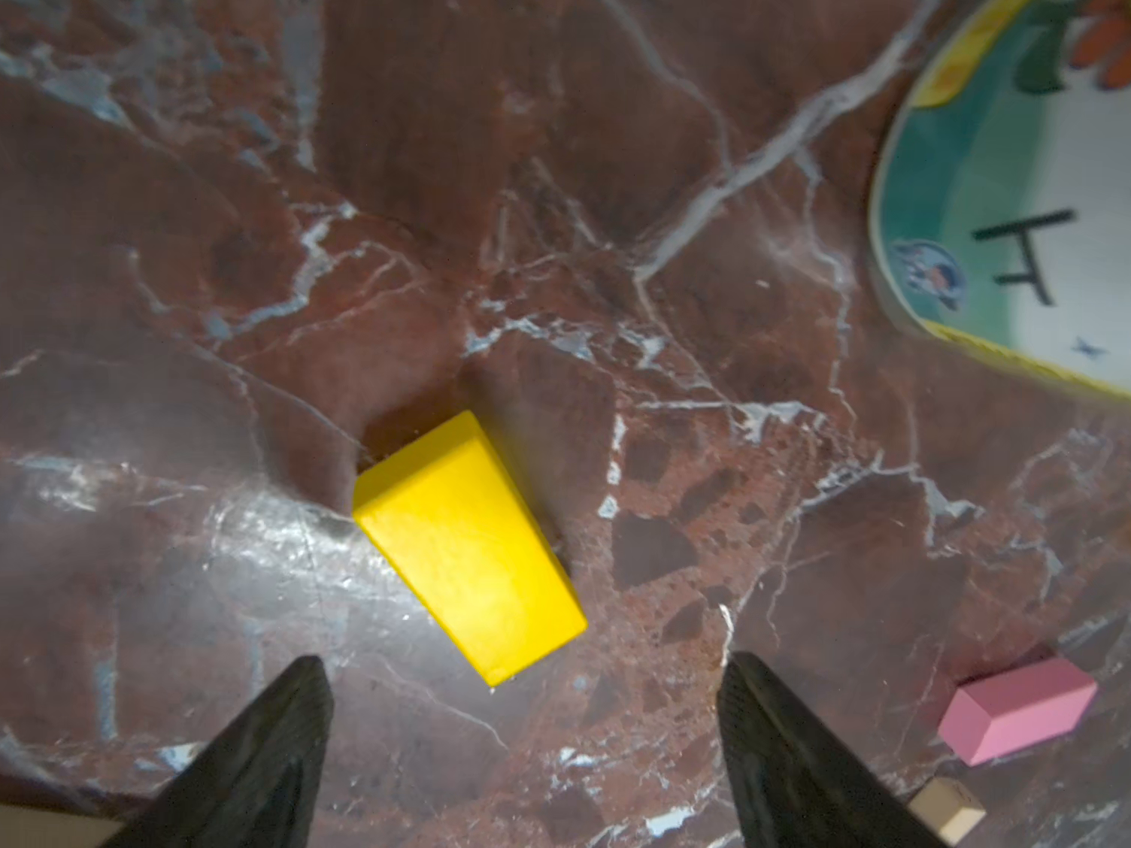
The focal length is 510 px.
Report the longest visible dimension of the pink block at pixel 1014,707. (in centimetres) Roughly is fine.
7 cm.

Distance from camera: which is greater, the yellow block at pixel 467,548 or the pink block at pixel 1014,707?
The pink block.

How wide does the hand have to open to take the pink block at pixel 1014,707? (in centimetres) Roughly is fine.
3 cm.

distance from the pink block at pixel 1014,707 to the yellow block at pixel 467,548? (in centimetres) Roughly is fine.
26 cm.

